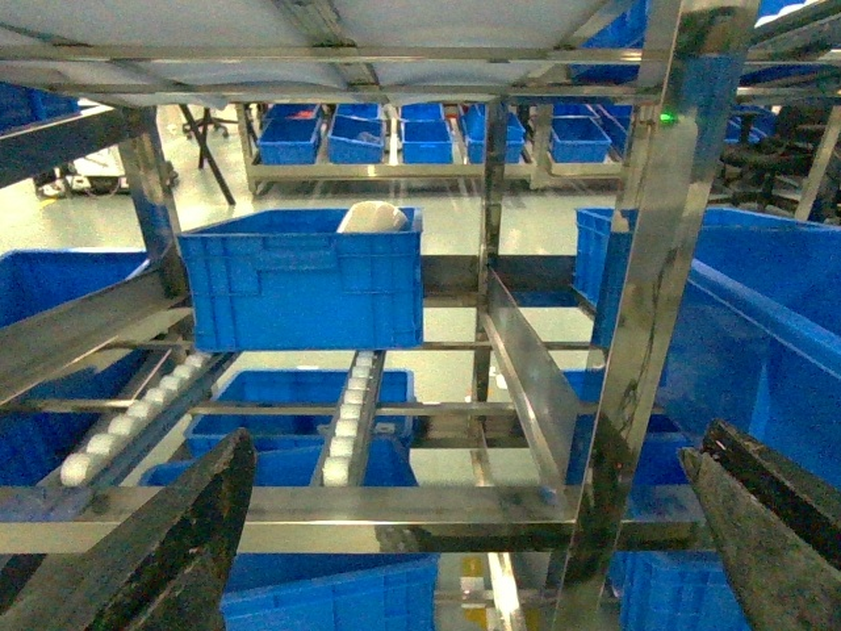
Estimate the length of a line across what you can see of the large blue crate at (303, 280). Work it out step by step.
True size ≈ 30.0 cm
Edge pixels: (190, 282), (419, 278)
Apparent size = sqrt((419 - 190)^2 + (282 - 278)^2) = 229 px
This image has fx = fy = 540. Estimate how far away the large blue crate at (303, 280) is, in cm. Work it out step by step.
Distance = focal length * true size / apparent size = 540 * 30.0 / 229 = 70.7 cm
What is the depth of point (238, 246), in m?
0.676
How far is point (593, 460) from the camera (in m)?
0.391
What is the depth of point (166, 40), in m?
0.442
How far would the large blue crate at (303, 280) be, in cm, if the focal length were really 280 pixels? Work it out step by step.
Distance = focal length * true size / apparent size = 280 * 30.0 / 229 = 36.7 cm
